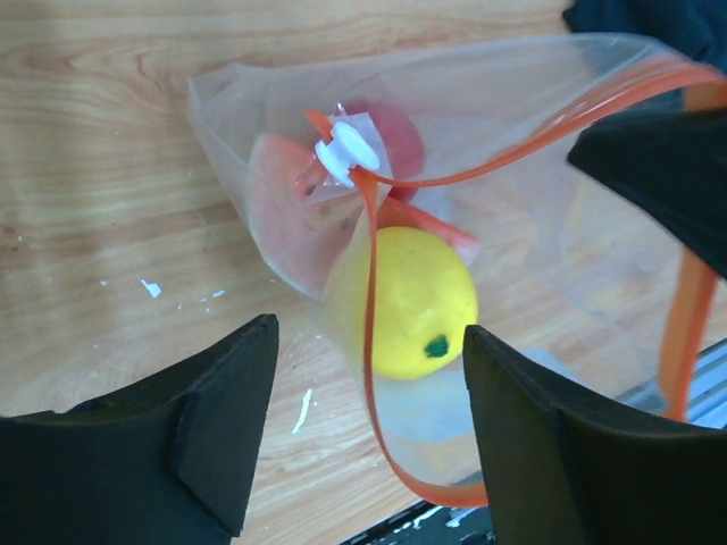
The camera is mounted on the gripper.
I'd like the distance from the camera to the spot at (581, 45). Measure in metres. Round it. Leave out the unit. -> 0.43
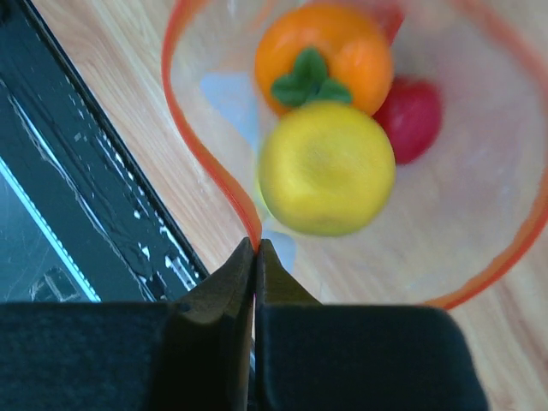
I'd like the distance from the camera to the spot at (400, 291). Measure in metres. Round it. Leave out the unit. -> 0.34
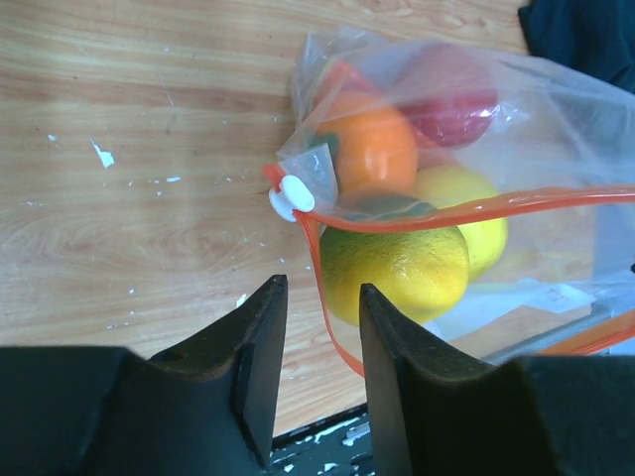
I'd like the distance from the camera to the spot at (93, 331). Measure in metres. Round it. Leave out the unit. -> 0.24
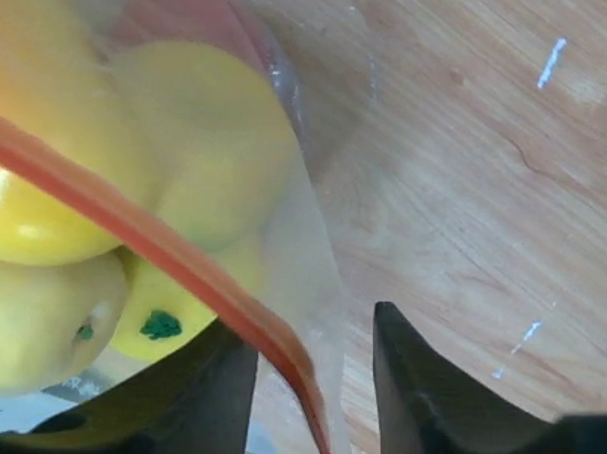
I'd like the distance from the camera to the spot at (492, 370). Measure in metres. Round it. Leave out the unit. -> 0.33
